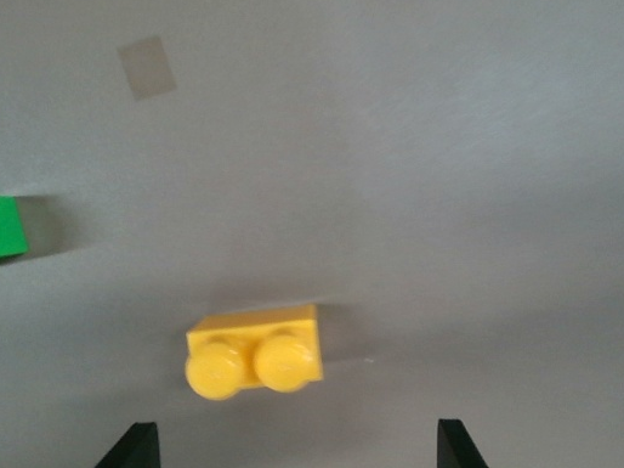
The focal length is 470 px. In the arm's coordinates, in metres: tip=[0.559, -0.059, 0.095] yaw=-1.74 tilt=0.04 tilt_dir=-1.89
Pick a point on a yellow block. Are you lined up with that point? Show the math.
Yellow block: pixel (257, 351)
Going straight down, the gripper lands at: (303, 376)
Gap right in the picture ≈ -0.022 m
Gap up in the picture ≈ 0.009 m
Picture right, in the arm's axes = (cos(yaw), sin(yaw)) = (cos(-1.74), sin(-1.74)) = (-0.168, -0.986)
Picture up, in the arm's axes = (-sin(yaw), cos(yaw)) = (0.986, -0.168)
Move = gap right × picture right + gap up × picture up = -0.022 × (-0.168, -0.986) + 0.009 × (0.986, -0.168) = (0.013, 0.020) m
New position = tip + move = (0.559, -0.059) + (0.013, 0.020) = (0.572, -0.039) m
Distance to move = √(0.013² + 0.020²) = 0.024 m
Lined up (within 0.02 m)? 0.024 ≥ 0.02, so no
